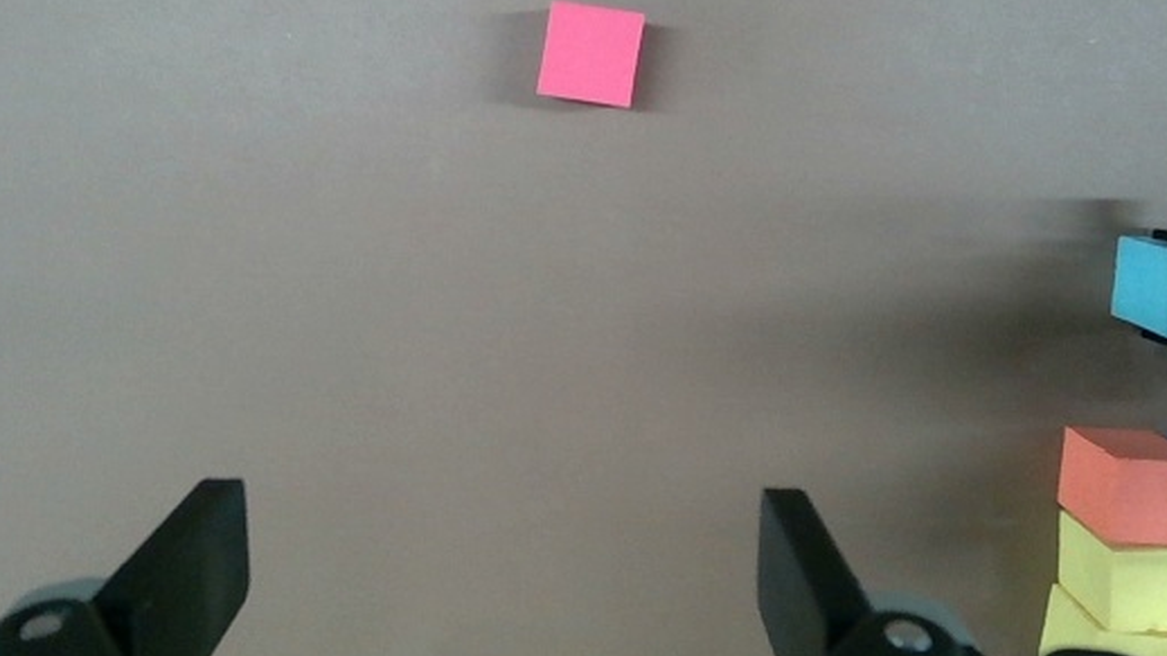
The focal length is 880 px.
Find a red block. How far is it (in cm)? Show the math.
Pixel: (1129, 485)
Opposite edges: (1128, 545), (1137, 432)
Size in the image = √((1137 − 1128)² + (545 − 432)²) = 113 px
Real size ≈ 7.9 cm
Distance from the camera = focal length × real size / size in the image = 880 × 7.9 / 113 = 61.5 cm
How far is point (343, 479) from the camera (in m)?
0.65
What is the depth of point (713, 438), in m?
0.64
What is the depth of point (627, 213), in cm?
62.6
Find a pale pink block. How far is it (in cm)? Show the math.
Pixel: (593, 41)
Opposite edges: (546, 46), (637, 61)
Size in the image = √((637 − 546)² + (61 − 46)²) = 92 px
Real size ≈ 5.9 cm
Distance from the camera = focal length × real size / size in the image = 880 × 5.9 / 92 = 56.4 cm
